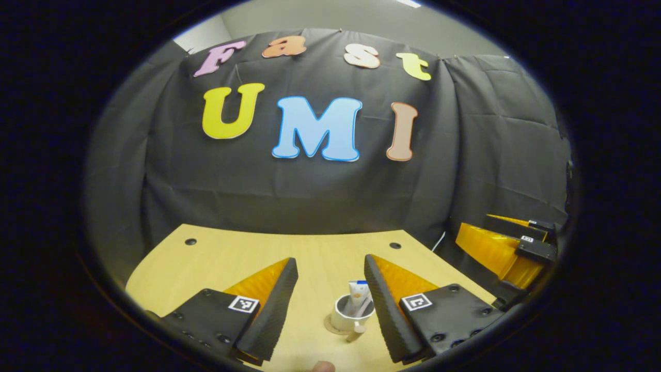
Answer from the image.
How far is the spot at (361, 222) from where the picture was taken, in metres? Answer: 0.732 metres
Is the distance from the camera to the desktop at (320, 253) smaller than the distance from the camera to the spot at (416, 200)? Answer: Yes
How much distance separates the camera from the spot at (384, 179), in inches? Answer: 26.9 inches
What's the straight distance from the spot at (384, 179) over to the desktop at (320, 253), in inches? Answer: 17.1 inches
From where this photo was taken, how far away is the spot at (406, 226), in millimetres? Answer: 768 millimetres
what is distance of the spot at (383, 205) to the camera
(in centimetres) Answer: 71.9 centimetres
